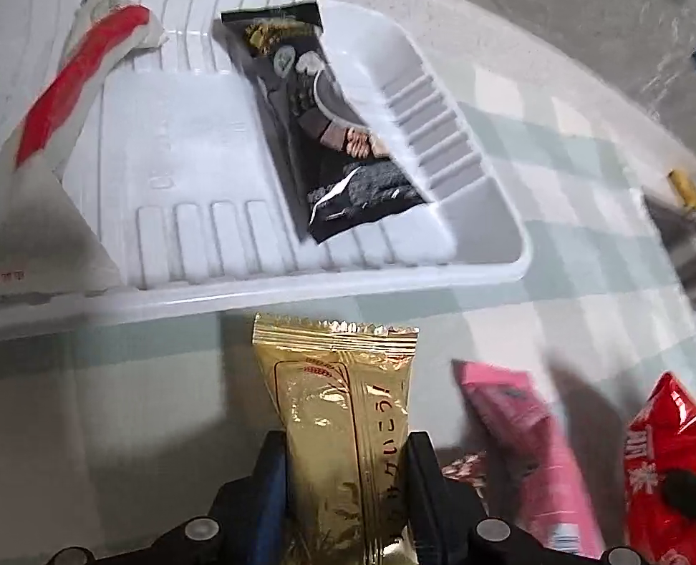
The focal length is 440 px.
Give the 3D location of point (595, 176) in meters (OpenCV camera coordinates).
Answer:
(0.235, -0.109, 0.372)

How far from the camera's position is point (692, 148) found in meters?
0.584

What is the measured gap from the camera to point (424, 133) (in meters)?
0.238

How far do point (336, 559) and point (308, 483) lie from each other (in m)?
0.020

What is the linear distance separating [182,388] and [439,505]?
8.8 centimetres

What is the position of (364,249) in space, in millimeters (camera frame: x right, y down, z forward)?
(7, -14, 190)

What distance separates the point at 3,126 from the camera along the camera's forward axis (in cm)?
14.2

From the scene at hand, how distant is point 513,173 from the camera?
288 millimetres

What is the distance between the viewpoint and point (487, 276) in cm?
17.3

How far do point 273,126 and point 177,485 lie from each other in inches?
6.45

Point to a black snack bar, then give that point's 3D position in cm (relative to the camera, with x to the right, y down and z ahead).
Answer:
(321, 119), at (-1.0, -6.7, 17.3)

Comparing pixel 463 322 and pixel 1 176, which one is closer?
pixel 1 176

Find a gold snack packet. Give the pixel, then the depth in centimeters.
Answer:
[343, 448], 10.4 centimeters

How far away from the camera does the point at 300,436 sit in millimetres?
104

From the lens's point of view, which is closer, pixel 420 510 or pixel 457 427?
pixel 420 510

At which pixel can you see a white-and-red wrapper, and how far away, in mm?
(66, 98), 106 mm

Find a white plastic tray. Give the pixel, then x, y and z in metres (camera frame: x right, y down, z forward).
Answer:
(188, 305), at (-0.044, 0.006, 0.116)

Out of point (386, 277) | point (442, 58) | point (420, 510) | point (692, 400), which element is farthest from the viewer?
point (442, 58)

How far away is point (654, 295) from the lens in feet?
1.091

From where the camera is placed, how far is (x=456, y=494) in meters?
0.084

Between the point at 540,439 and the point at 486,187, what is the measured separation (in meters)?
0.124

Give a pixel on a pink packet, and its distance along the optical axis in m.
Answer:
(525, 440), 0.155 m
